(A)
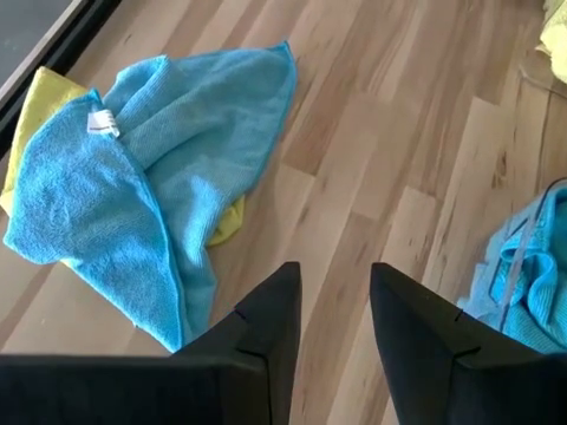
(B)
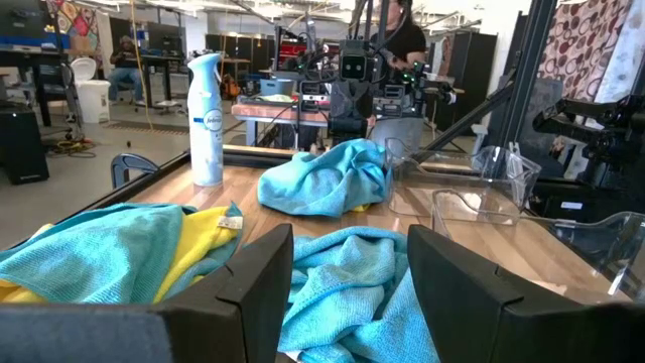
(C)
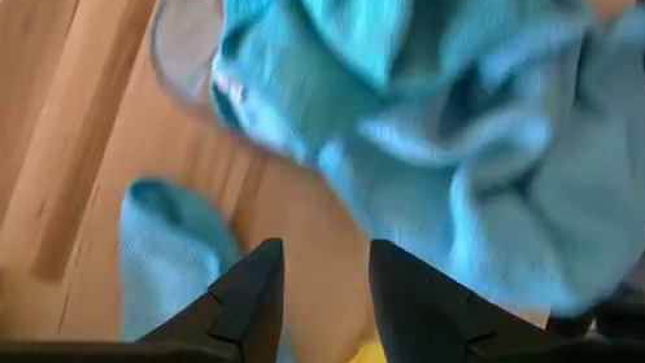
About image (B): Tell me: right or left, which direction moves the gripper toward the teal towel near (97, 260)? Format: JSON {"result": "left"}
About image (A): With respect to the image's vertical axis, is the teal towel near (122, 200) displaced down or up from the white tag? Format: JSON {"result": "down"}
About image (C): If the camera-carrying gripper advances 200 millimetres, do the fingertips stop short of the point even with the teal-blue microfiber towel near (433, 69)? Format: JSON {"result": false}
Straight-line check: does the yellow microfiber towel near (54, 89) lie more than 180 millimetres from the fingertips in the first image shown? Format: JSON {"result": true}
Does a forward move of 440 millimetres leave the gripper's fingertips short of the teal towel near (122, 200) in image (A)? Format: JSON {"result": false}
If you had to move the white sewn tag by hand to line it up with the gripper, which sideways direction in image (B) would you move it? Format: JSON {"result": "right"}
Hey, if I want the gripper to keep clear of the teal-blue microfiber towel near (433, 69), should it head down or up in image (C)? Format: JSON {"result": "down"}
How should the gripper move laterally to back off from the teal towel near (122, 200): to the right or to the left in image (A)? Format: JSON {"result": "right"}
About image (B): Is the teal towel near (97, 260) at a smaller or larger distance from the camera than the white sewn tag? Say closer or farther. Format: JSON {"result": "closer"}
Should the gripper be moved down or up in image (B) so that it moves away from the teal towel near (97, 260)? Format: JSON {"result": "up"}
